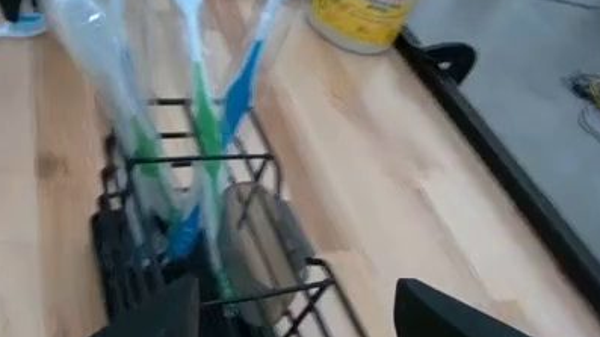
fingertip move to the basket located at (221, 333): Left 0.028 meters, down 0.105 meters and forward 0.140 meters.
end-effector offset to the toothbrushes located at (194, 30): Left 0.037 meters, up 0.055 meters and forward 0.140 meters.
